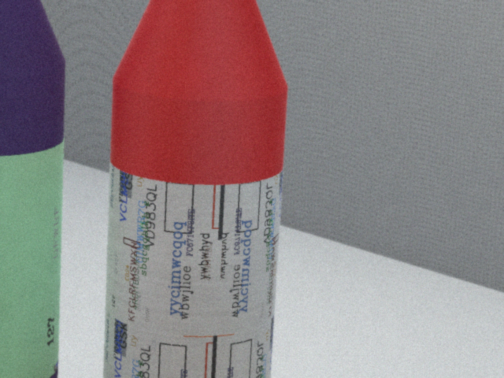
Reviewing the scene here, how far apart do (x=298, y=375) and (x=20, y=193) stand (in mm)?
2206

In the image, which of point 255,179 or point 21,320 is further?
point 21,320

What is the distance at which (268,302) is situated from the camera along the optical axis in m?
0.718

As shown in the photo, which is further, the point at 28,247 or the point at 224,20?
the point at 28,247

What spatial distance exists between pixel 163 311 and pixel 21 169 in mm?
90

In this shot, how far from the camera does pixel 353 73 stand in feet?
11.794

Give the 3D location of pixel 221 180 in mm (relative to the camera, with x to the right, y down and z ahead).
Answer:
(-13, -3, 682)

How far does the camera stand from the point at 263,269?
27.86 inches

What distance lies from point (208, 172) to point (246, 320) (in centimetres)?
7.1

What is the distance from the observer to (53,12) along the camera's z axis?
167.22 inches

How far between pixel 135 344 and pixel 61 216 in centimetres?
8.0

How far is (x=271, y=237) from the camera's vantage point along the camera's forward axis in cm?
70.9

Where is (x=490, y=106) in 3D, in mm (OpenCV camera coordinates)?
(491, -169, 3362)

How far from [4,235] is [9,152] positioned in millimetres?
37

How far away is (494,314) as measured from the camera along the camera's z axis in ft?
10.734

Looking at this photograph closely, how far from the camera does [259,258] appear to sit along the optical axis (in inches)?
27.69

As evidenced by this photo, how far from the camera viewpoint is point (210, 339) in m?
0.700

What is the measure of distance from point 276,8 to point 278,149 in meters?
3.045

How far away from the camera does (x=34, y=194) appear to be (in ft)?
2.374

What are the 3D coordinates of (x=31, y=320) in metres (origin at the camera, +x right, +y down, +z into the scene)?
(-0.100, 0.060, 0.739)

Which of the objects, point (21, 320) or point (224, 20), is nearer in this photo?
point (224, 20)
